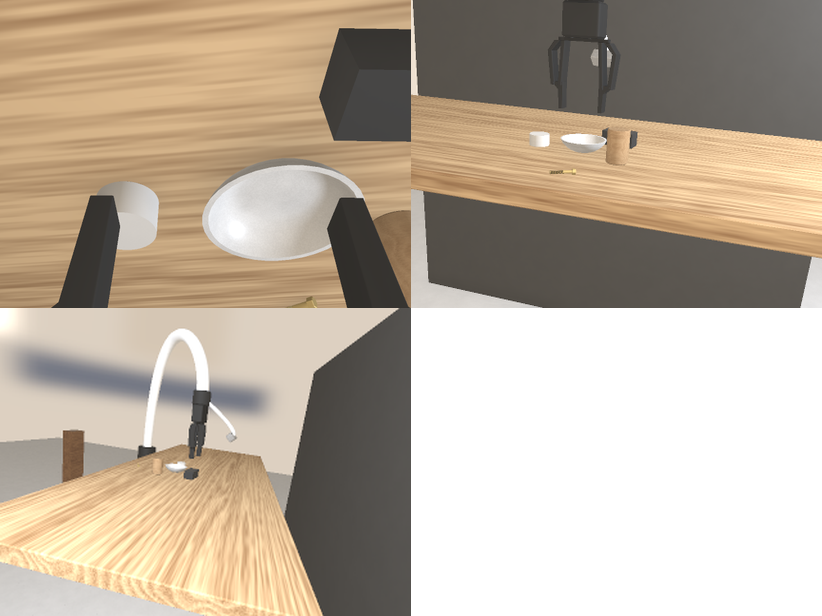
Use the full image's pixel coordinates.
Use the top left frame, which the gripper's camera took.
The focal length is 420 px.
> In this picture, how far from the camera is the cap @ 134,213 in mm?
roughly 200 mm
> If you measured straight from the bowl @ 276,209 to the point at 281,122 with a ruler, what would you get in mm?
roughly 59 mm
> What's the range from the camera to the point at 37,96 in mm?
roughly 173 mm
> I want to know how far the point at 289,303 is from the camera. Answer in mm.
roughly 316 mm
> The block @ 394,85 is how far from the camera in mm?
roughly 141 mm
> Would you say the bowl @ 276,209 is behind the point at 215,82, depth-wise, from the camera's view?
yes
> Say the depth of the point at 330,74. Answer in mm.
roughly 163 mm
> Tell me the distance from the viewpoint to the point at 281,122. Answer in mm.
roughly 186 mm
